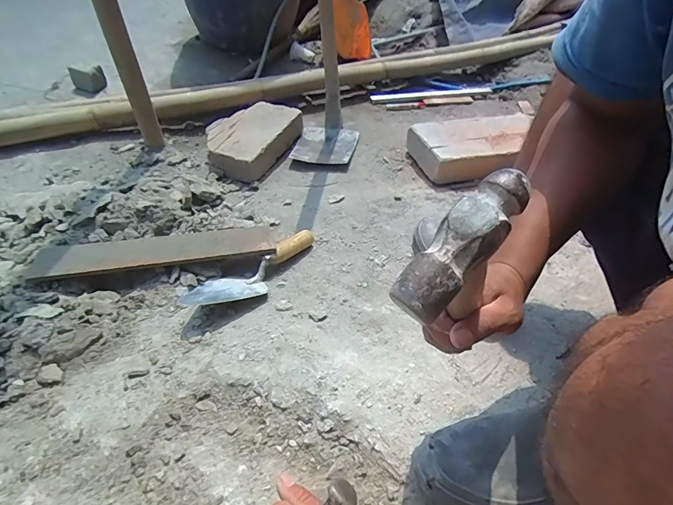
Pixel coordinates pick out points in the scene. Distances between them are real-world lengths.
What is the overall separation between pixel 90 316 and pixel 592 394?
67.7cm

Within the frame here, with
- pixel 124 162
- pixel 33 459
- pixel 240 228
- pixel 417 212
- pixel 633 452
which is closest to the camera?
pixel 633 452

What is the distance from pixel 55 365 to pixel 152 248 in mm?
233

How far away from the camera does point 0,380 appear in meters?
0.546

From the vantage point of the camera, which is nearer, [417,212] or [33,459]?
[33,459]

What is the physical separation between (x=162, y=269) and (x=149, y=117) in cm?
66.0

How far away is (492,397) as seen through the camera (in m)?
0.546

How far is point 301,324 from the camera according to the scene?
0.646m

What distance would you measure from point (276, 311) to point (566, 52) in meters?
0.522

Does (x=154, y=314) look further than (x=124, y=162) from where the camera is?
No

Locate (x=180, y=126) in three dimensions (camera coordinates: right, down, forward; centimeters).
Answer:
(-48.3, -38.9, 121.7)

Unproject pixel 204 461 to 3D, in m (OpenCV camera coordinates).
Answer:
(-0.163, 0.258, 0.486)

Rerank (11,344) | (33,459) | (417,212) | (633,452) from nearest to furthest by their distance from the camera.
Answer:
(633,452) → (33,459) → (11,344) → (417,212)

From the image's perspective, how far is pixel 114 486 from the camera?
461mm

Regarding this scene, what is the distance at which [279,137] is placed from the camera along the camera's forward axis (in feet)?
3.503

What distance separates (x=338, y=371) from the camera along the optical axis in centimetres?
56.2

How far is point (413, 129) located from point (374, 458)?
2.723ft

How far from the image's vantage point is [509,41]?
1809mm

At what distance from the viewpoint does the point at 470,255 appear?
0.652ft

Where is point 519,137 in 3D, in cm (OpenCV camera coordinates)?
(49.3, -31.0, 106.2)

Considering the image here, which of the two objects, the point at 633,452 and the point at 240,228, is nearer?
the point at 633,452

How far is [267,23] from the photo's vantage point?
1.554 m

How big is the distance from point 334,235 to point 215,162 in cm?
42.4
